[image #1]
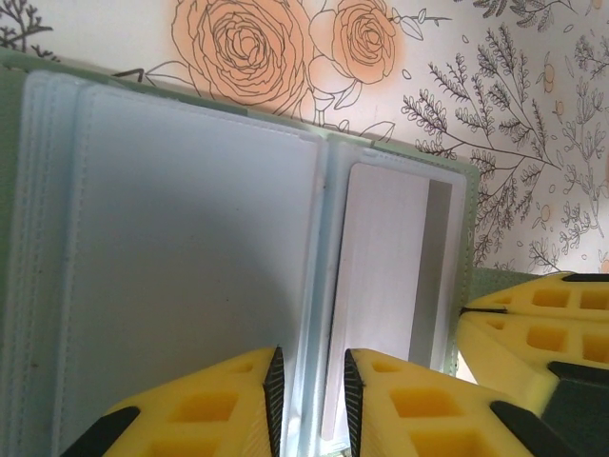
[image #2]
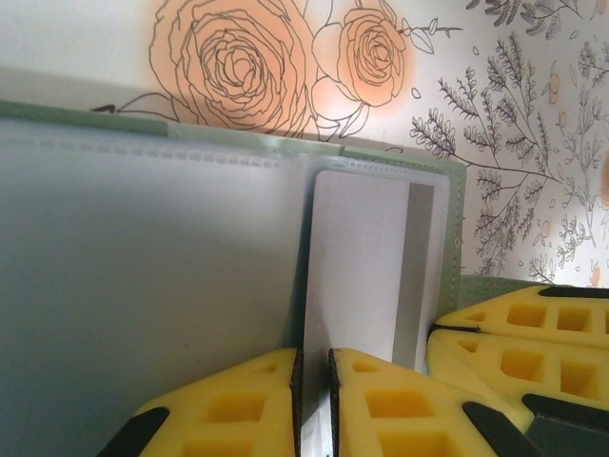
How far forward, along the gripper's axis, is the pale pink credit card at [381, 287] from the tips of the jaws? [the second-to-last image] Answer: 1.3 inches
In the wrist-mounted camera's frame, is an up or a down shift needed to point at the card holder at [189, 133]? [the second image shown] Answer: Up
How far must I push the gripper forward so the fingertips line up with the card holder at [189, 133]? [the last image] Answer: 0.2 inches
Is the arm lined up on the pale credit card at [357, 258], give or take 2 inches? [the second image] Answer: Yes
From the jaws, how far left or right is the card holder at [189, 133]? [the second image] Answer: 1.0 inches to the left
